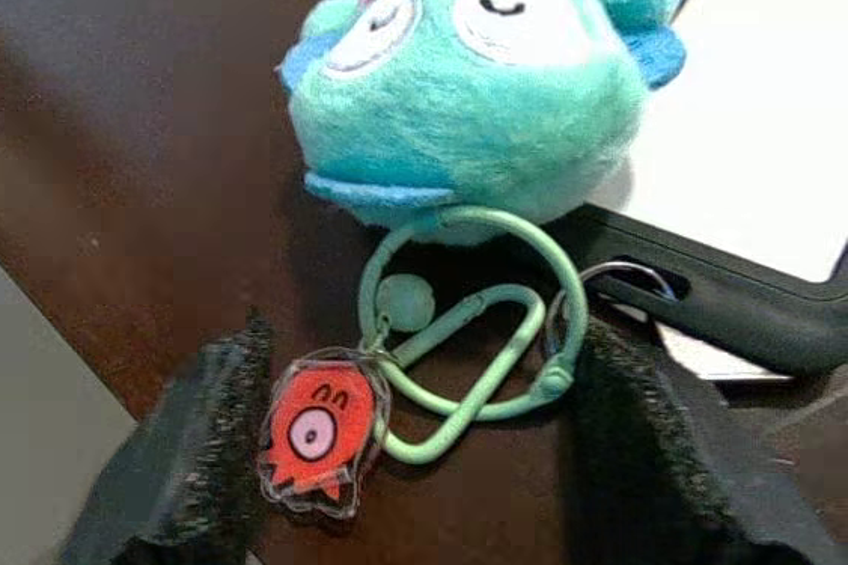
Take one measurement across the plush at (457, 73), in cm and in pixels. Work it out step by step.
True size ≈ 7.1 cm
Endpoints: (280, 73), (677, 73)
Size in the image = 677 - 280 = 397 px
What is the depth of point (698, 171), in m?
0.115
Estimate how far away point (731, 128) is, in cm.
11.7
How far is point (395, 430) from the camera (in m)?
0.108
